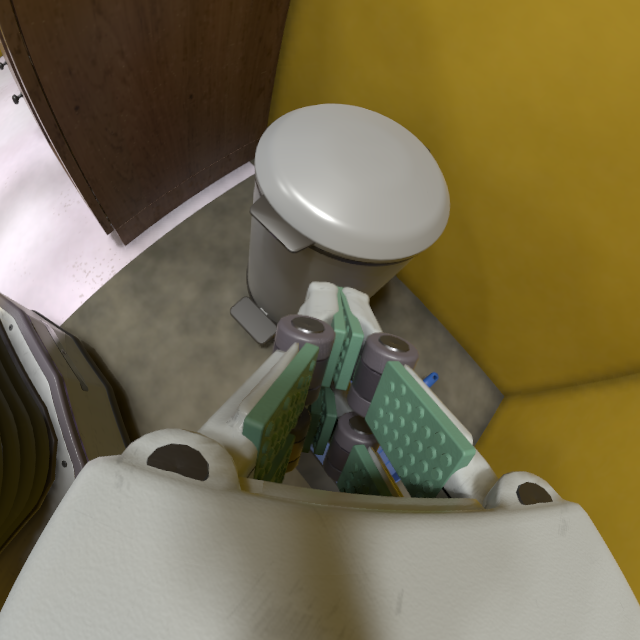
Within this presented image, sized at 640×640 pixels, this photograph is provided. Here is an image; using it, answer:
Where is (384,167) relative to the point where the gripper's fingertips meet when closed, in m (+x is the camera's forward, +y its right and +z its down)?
(0.196, 0.068, -0.182)

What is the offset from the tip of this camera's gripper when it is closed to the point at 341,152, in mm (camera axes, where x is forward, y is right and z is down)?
(189, 21, -195)

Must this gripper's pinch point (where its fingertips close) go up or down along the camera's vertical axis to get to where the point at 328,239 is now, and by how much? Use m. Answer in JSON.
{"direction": "up", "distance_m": 0.094}

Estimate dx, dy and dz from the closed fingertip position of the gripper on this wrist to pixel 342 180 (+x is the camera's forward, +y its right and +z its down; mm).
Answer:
(182, 21, -157)

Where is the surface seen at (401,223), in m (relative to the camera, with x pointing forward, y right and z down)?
(0.322, 0.085, -0.101)

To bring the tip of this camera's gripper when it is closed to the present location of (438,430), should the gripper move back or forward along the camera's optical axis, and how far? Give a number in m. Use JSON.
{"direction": "back", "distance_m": 0.069}

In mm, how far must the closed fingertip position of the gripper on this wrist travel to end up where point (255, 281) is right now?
440

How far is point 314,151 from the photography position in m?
0.314

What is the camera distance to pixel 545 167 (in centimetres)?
32.8

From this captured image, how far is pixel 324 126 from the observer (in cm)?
32.8

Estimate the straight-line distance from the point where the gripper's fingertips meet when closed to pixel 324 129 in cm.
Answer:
30.4

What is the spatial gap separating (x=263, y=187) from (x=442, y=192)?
0.213 metres

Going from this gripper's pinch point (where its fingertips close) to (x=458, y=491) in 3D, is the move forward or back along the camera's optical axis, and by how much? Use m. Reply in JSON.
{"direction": "back", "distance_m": 0.077}

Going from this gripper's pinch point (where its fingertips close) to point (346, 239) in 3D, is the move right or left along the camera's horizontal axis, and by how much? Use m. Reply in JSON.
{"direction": "right", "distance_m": 0.024}

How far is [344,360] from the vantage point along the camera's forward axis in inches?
3.74

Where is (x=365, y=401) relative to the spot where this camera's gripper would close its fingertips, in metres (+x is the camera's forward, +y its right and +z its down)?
(-0.040, 0.010, 0.008)

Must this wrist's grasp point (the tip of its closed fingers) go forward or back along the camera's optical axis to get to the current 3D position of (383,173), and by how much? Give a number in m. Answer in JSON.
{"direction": "forward", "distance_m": 0.193}

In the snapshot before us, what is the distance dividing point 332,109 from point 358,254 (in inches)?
8.05

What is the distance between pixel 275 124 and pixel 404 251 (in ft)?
0.711

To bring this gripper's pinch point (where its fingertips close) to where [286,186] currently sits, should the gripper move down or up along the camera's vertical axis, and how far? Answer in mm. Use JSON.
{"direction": "up", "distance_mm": 149}
